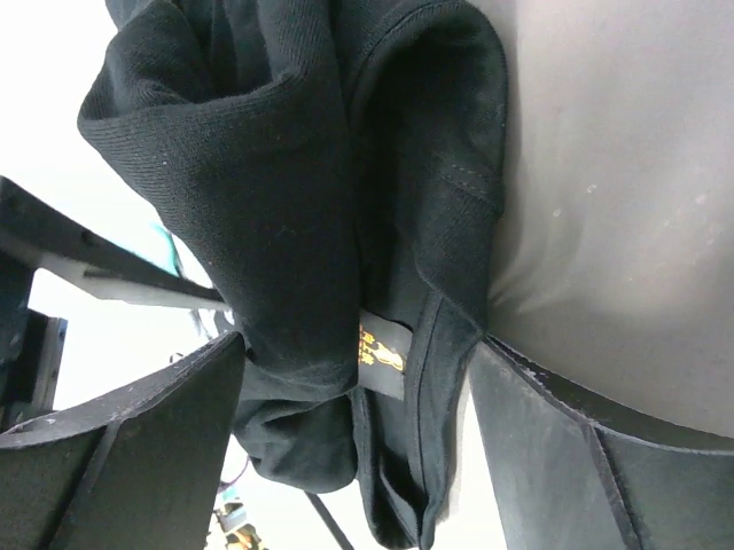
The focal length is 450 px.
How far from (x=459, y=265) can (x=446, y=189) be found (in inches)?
0.78

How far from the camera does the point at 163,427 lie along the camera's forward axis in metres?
0.087

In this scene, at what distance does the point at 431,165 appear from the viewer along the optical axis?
118 mm

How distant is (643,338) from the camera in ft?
0.324

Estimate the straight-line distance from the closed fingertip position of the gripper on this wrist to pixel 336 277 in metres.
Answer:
0.029

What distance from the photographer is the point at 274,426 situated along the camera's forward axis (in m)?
0.206

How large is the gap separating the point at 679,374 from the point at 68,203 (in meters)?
0.776

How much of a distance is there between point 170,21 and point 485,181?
0.300 feet

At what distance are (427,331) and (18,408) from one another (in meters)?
0.177

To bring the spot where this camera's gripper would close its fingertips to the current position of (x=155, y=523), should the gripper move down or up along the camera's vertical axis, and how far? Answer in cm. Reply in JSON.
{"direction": "down", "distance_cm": 2.6}

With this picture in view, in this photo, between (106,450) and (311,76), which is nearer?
(106,450)

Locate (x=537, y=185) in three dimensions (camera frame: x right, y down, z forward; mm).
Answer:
(41, -23, 107)

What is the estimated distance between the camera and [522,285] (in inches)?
4.83

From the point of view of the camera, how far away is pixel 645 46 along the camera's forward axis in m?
0.079

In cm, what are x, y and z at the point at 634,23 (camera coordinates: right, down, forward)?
(4.8, -4.6, 7.9)

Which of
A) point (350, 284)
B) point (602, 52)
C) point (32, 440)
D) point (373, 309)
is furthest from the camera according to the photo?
point (373, 309)

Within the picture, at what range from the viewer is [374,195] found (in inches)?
5.59

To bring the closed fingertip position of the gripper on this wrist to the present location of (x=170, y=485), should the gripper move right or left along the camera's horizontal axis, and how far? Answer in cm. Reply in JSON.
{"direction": "left", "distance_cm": 3.6}

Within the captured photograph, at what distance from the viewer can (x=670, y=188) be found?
0.084m

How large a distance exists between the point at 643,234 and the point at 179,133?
9.4cm

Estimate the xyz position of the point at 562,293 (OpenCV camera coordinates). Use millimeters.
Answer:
(49, 4, 113)

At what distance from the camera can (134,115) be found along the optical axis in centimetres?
8.5

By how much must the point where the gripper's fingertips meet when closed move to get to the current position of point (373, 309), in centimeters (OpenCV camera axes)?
(0.6, -0.7, 3.7)

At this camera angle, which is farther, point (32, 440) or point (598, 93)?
point (598, 93)

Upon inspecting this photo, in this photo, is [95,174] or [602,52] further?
[95,174]

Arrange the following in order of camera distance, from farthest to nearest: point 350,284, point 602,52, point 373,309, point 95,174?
1. point 95,174
2. point 373,309
3. point 350,284
4. point 602,52

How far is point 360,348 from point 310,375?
60 mm
